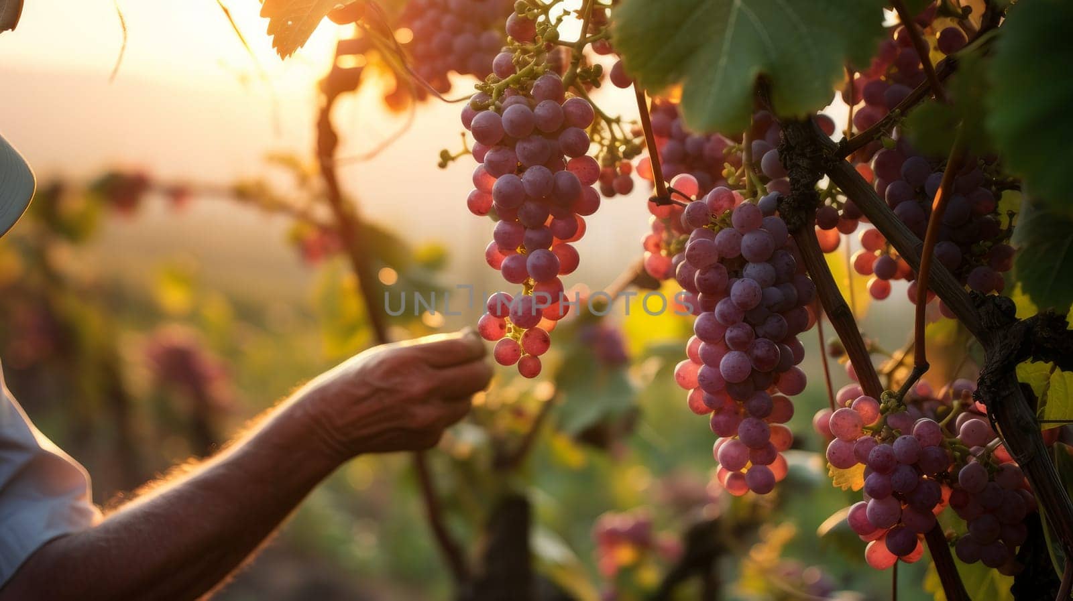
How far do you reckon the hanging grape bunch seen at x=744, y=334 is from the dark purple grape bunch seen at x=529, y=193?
15.8 cm.

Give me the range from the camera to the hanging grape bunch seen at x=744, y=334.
70.3 cm.

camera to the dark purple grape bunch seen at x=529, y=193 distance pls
69.5 cm.

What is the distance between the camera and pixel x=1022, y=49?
55.5 cm.

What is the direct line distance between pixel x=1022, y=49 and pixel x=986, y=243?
23.4 cm.

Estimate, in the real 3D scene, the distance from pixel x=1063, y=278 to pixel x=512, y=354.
32.9 cm.

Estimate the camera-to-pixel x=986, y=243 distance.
76.3 cm.

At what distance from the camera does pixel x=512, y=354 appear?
73.6 cm.

